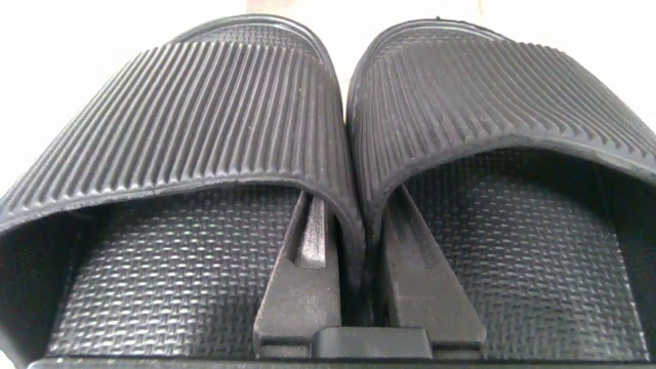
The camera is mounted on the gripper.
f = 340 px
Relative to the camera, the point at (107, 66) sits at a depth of 310 millimeters.
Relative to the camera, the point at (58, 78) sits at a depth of 333 millimeters.
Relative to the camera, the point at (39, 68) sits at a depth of 322 millimeters.
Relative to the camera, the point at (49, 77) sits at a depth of 333 millimeters.
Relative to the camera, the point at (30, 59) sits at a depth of 314 millimeters.
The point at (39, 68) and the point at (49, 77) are 12 millimeters apart.
